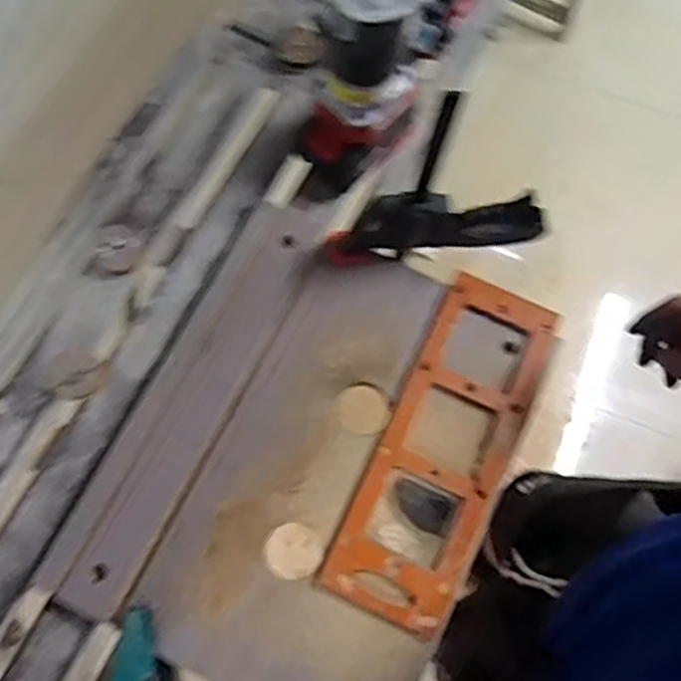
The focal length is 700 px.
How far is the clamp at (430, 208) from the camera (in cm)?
61.0
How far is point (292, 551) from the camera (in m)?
0.63
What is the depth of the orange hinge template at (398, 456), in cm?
65.0
